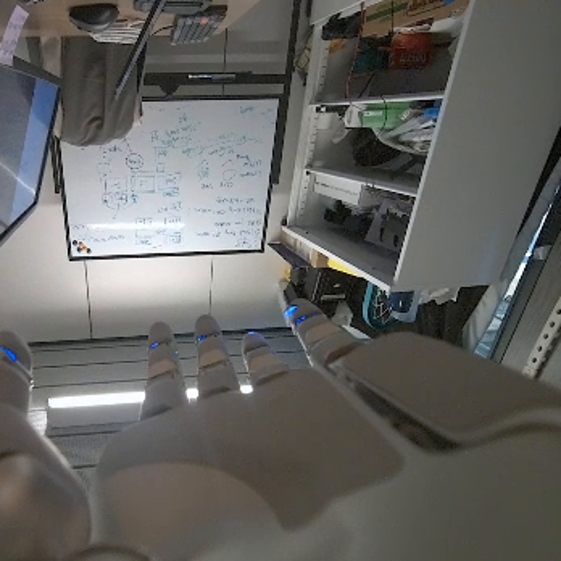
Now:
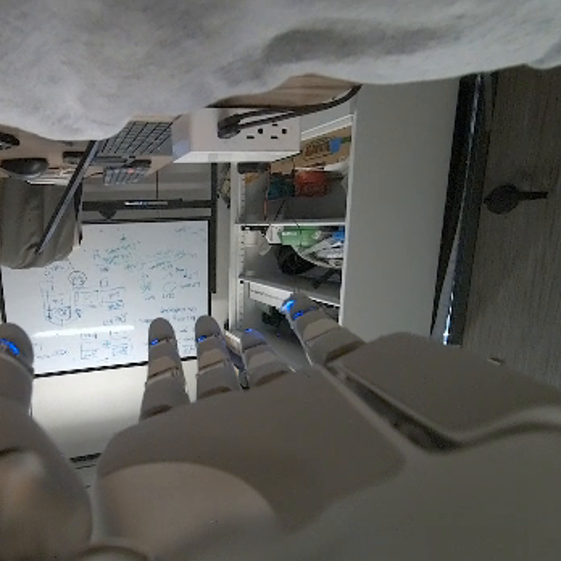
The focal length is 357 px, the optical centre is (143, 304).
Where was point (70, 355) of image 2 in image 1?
[124, 240]
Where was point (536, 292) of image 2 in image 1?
out of view
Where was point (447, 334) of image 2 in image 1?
[540, 231]
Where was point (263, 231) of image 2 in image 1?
[341, 112]
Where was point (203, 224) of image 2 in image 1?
[273, 104]
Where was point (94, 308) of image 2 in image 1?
[150, 194]
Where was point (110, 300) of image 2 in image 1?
[166, 186]
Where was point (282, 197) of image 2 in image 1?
[371, 70]
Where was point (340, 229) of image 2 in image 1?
[436, 106]
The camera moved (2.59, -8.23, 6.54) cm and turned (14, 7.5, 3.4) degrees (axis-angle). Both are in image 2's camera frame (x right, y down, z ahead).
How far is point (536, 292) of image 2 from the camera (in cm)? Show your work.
Match in image 1: out of view, so can't triangulate
Depth ≈ 116.5 cm
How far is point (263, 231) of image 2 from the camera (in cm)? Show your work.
Match in image 1: (341, 112)
Lens distortion: small, but non-square pixels can throw off triangulation
Depth ≈ 202.3 cm
